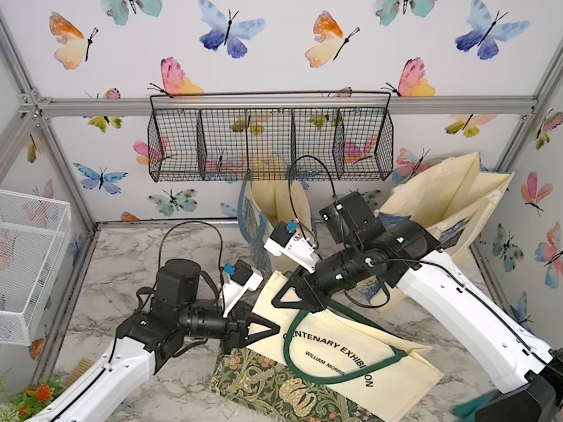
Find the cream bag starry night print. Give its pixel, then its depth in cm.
(457, 189), 107.2 cm
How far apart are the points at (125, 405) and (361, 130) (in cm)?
84.1
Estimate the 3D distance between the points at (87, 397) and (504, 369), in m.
0.48
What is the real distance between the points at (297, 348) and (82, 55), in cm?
77.9
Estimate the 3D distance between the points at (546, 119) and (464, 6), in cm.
34.3
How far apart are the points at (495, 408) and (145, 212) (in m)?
1.06
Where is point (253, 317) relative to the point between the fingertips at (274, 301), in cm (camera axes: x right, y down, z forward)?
-3.5, 2.4, -3.4
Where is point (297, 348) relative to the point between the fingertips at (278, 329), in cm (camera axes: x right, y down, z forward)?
3.5, 3.7, 1.9
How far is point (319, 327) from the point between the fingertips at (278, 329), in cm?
7.5
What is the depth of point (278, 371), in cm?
73.3
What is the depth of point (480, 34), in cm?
86.3
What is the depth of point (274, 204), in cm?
118.0
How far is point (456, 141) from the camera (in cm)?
104.3
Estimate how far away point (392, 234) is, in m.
0.54
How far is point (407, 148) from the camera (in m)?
1.09
